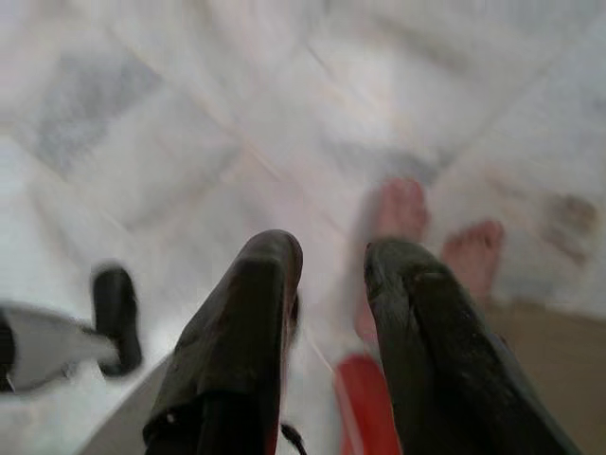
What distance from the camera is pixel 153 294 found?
2.081 feet

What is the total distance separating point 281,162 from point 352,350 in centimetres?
32.7

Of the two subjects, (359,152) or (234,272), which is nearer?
(234,272)

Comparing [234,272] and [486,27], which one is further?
[486,27]

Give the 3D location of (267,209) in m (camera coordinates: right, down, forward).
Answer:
(-0.061, -0.020, 0.629)

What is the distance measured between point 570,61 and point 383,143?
1.094 ft

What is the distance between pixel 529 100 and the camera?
1.996 feet

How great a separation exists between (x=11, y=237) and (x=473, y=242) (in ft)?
2.51

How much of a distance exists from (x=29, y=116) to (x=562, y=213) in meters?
0.90

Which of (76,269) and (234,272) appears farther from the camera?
(76,269)

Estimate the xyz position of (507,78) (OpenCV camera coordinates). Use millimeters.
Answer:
(328, -232, 610)

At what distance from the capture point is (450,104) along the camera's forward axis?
60.9 centimetres

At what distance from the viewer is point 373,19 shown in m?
0.62

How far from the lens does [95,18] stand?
25.05 inches

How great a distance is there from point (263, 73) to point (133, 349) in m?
0.50

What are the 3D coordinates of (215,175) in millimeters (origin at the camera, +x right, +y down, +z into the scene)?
(-148, -77, 631)

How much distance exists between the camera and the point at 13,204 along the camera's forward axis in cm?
63.8

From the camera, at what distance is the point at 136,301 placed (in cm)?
63.5

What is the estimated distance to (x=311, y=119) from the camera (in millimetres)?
619

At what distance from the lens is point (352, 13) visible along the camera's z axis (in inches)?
24.44

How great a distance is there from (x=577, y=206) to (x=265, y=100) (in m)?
0.54
